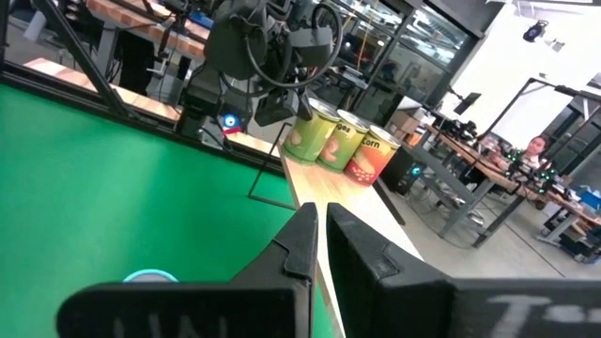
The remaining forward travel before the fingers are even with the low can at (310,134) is forty centimetres.
